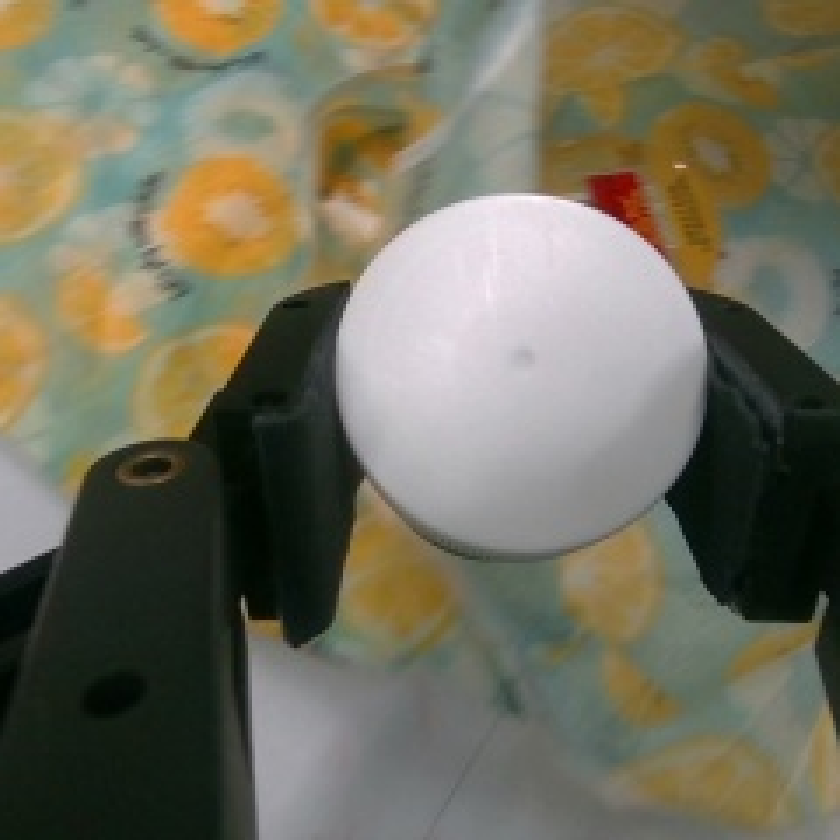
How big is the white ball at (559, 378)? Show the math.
Real size ≈ 4.5 cm
Opposite edges: (337, 378), (705, 378)
Apparent size = 705 - 337 = 368 px
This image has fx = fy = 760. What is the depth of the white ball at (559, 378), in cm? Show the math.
Depth = focal length · real size / apparent size = 760 · 4.5 / 368 = 9.3 cm
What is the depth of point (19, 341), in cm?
22.4
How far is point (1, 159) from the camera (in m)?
0.247
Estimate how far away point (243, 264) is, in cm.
24.9
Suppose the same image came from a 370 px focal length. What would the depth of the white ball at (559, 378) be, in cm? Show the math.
Depth = focal length · real size / apparent size = 370 · 4.5 / 368 = 4.5 cm
